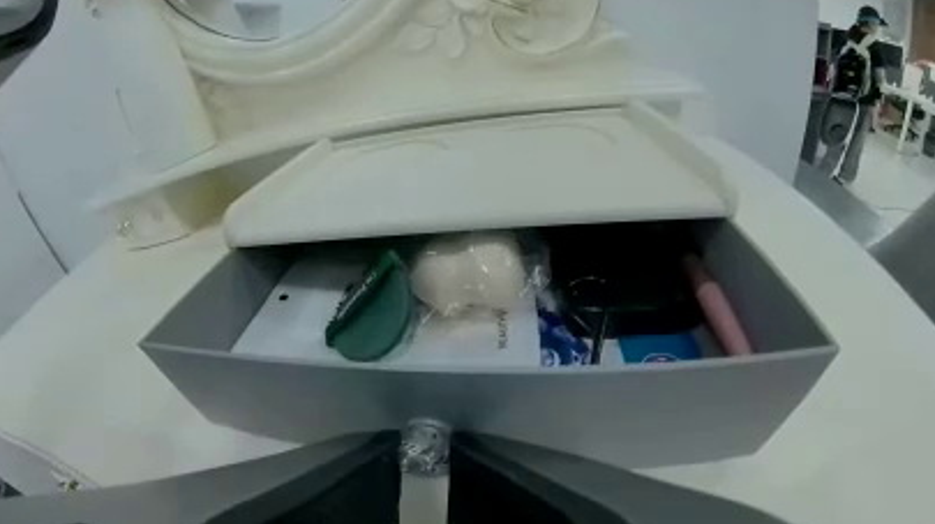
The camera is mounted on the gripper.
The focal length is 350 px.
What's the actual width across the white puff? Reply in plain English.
Best guess: 3.3 cm.
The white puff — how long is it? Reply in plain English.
It's 4.8 cm long.
